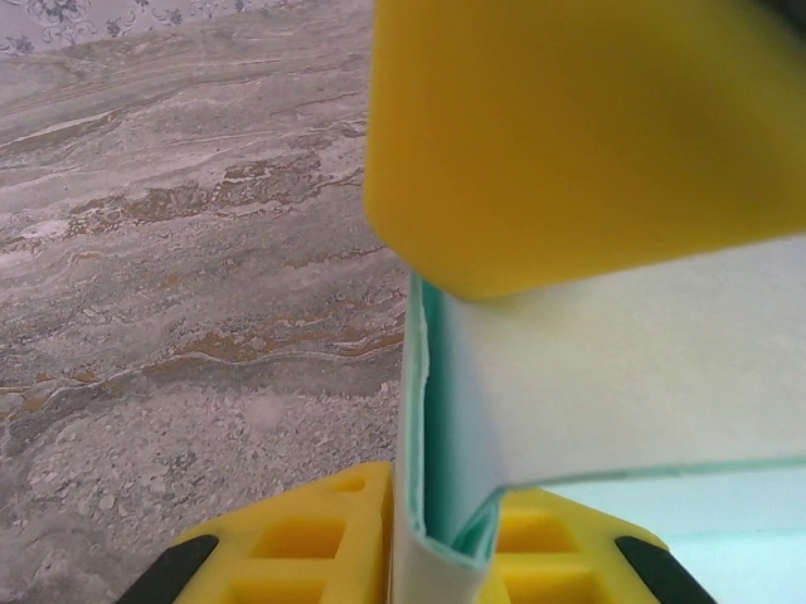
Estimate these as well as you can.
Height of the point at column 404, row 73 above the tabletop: 12.7 cm
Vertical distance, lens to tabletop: 14.1 cm
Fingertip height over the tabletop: 5.1 cm
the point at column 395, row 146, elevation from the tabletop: 12.0 cm
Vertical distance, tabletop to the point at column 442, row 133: 12.3 cm
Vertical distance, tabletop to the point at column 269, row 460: 0.0 cm
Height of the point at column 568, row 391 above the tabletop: 10.0 cm
